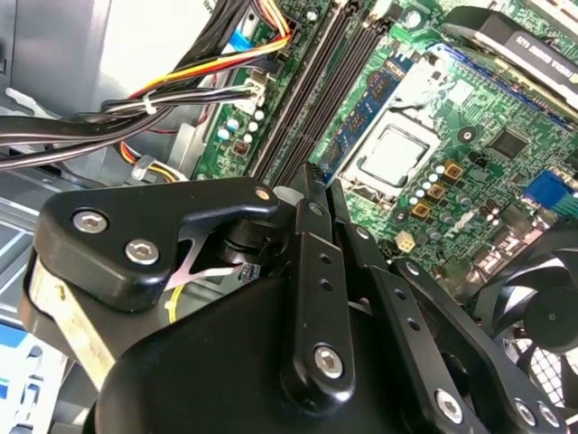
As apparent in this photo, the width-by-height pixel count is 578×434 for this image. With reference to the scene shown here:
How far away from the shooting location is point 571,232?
0.208m

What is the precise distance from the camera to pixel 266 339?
0.073m

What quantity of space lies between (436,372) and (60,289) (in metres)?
0.080

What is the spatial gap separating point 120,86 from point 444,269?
292 mm

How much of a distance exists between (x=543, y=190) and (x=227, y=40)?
23.4 centimetres

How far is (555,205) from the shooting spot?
0.781 ft

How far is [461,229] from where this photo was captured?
285mm

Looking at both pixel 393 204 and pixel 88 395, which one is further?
pixel 393 204

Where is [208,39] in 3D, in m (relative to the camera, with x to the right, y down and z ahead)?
(-0.037, -0.080, 0.163)

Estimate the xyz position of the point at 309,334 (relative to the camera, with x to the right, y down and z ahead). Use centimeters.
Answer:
(0.4, 2.3, 6.9)

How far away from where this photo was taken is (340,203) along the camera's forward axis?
14.7cm

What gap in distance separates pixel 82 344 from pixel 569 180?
297 mm

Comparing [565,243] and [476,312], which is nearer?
[565,243]

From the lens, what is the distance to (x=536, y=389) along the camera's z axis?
0.091m

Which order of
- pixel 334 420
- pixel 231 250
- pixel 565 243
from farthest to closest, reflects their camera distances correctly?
1. pixel 565 243
2. pixel 231 250
3. pixel 334 420

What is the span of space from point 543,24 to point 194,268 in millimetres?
236

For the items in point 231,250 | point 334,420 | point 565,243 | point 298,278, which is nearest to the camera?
point 334,420

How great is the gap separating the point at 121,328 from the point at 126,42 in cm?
22.7

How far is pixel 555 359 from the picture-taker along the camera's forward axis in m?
0.199

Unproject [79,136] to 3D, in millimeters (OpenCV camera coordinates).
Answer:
(-100, -37, 170)

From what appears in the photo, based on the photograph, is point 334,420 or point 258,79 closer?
point 334,420

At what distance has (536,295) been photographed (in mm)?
212

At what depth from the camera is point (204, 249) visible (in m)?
0.113
